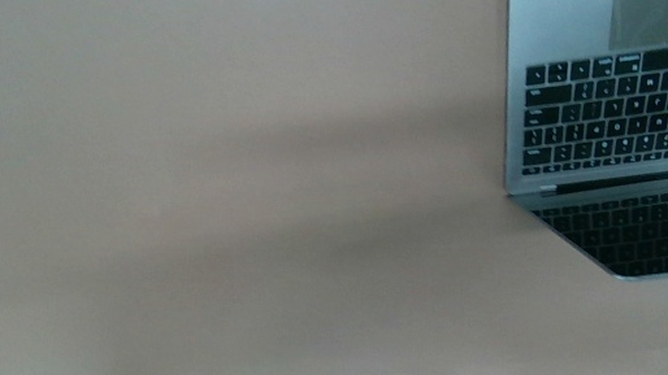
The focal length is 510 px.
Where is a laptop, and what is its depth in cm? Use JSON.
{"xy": [620, 90], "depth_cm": 43.9}
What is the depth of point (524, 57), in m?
0.427
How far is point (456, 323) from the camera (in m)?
0.549
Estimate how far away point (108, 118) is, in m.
0.450
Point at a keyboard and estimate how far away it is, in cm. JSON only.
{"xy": [651, 105], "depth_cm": 44.6}
